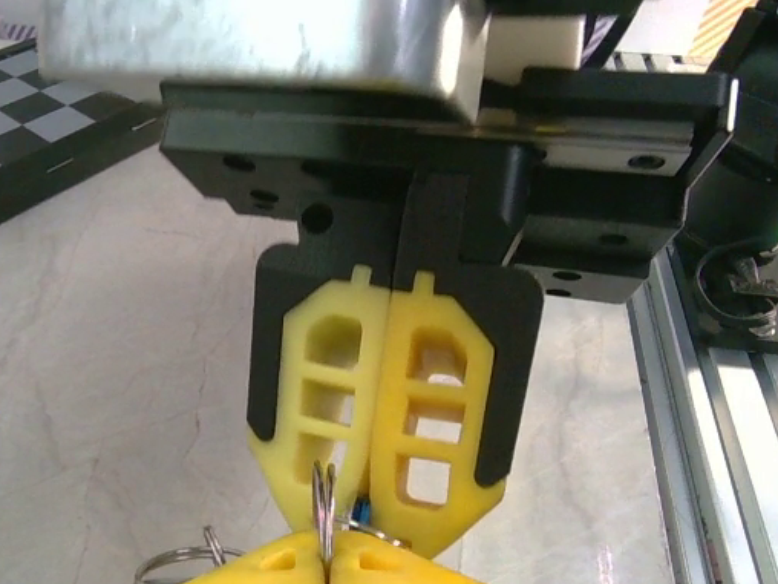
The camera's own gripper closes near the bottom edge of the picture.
Centering the tool tip on the aluminium rail near column 715, row 477 calls for a sideways translation of 0.195 m right.
The forward offset of the aluminium rail near column 715, row 477 from the gripper's fingertips along the approach axis is 0.168 m.
